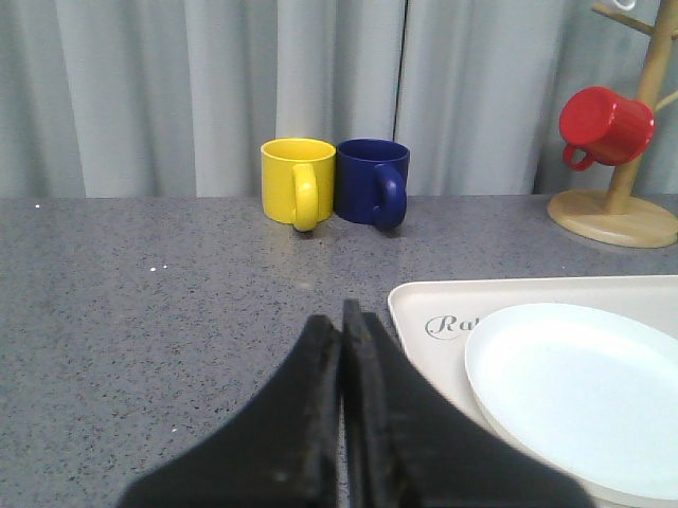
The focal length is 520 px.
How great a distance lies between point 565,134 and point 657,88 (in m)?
0.114

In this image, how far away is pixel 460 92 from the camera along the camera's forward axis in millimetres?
662

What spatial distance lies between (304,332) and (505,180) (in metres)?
0.654

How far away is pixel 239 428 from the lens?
0.239 feet

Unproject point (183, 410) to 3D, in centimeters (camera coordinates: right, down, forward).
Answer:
(-10.4, 12.0, 34.9)

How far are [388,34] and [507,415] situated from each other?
44.0 cm

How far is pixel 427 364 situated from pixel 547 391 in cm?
8.6

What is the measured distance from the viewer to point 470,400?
1.201 ft

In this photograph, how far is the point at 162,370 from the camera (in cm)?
38.2

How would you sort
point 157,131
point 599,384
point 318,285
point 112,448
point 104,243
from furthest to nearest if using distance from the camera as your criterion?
point 157,131 > point 104,243 > point 318,285 > point 599,384 > point 112,448

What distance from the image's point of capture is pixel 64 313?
0.442m

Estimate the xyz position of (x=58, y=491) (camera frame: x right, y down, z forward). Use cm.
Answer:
(-15.8, 14.7, 29.3)

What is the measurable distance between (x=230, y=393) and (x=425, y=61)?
446 millimetres

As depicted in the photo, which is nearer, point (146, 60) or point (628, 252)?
point (628, 252)

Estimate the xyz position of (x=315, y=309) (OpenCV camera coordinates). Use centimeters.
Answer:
(-2.2, 7.0, 45.8)

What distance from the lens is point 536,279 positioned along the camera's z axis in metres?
0.495

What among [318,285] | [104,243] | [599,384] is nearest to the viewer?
[599,384]

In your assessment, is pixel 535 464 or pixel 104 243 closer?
pixel 535 464

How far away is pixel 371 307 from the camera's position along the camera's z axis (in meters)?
0.464

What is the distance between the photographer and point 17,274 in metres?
0.495

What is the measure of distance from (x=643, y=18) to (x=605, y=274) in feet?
1.051

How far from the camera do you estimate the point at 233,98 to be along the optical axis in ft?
2.081

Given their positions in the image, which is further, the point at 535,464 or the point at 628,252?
the point at 628,252
